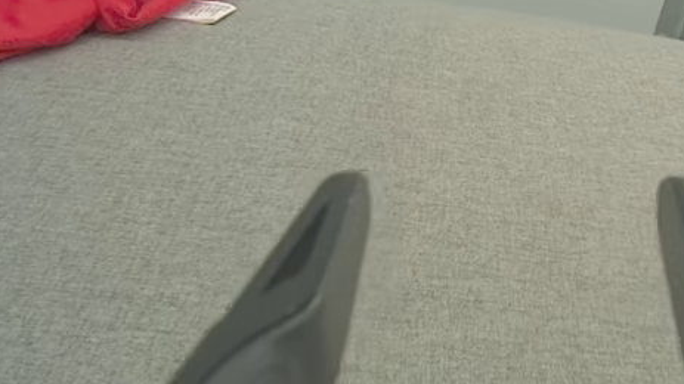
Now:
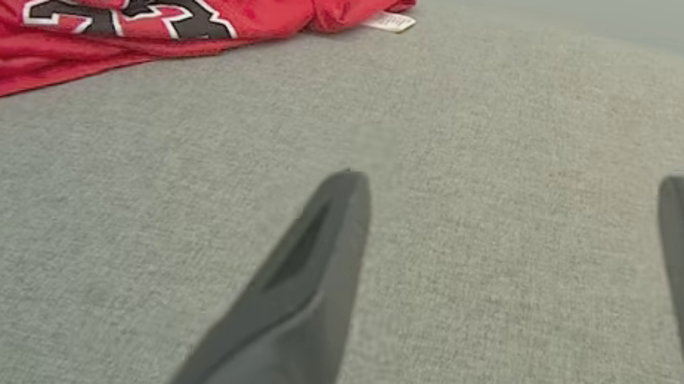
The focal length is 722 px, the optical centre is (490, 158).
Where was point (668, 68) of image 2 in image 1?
[533, 38]
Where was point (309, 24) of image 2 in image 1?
[93, 24]
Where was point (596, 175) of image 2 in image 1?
[439, 181]
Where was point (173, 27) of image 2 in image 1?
out of view
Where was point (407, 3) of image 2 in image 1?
out of view
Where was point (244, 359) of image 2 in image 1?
on the gripper
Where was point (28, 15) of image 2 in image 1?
out of view
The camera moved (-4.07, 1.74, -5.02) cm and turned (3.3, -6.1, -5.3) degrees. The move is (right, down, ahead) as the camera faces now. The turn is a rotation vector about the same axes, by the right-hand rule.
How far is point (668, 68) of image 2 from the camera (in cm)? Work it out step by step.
Match in image 1: (533, 38)
Lens distortion: small
Without the rotation = (533, 38) rotated by (-3.3, 6.1, 5.3) degrees = (619, 87)
Shift in x = 619 - 668 = -49 px
Pixels from centre = 619 - 490 = 129 px
Depth = (focal length * move right - pixels from centre * move ahead) / shift = (722 * (-4.07) - 129 * (-5.02)) / (-49) = (-2938.54 - (-647.58)) / (-49) = -2290.96 / (-49) = 46.8 cm
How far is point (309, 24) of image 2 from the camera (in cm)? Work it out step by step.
Match in image 1: (93, 24)
Lens distortion: small
Without the rotation = (93, 24) rotated by (-3.3, 6.1, 5.3) degrees = (202, 42)
Shift in x = 202 - 309 = -107 px
Pixels from centre = 202 - 490 = -288 px
Depth = (focal length * move right - pixels from centre * move ahead) / shift = (722 * (-4.07) - (-288) * (-5.02)) / (-107) = (-2938.54 - 1445.76) / (-107) = -4384.3 / (-107) = 41.0 cm
